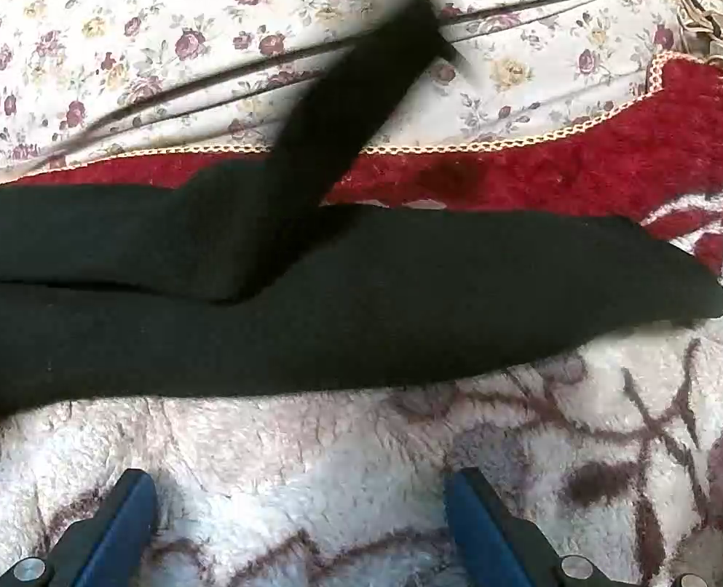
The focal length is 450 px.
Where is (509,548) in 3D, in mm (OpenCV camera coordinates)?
(32, 49, 76)

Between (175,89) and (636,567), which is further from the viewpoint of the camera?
(175,89)

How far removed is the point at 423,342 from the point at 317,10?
269 mm

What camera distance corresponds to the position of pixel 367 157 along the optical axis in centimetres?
30.5

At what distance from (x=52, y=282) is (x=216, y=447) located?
103mm

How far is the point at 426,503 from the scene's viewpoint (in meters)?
0.107

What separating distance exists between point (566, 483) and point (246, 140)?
0.302m

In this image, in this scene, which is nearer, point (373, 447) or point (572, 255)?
point (373, 447)

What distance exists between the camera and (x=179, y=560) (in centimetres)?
8.9

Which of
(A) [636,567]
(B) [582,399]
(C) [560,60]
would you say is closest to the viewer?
(A) [636,567]

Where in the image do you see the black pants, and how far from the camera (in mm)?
(219, 318), 141 mm

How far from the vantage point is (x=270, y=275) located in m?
0.154

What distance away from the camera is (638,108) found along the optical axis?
0.806ft

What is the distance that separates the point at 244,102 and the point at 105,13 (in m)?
0.168

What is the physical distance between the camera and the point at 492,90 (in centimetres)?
28.8

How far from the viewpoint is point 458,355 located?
5.52 inches

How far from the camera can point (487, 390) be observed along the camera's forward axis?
13.9 cm

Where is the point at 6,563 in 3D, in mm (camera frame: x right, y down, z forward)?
(-92, 68, 74)
